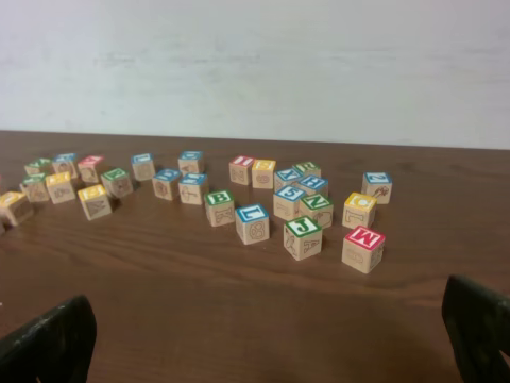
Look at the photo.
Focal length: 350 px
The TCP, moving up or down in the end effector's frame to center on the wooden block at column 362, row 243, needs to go 4.5 in down.
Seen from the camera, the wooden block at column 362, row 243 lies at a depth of 13.1 in.
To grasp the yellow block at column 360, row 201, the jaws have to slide right.
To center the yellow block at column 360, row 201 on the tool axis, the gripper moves 4.6 in to the right and 4.1 in down.
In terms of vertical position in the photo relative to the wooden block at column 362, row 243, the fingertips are further down.
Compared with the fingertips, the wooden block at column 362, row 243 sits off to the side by 4.0 in to the right.
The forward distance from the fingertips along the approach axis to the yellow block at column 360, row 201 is 11.1 in.
